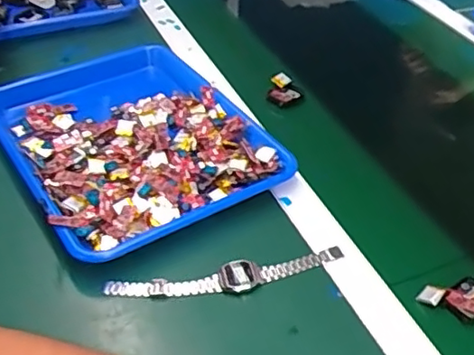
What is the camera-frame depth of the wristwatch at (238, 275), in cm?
55.8
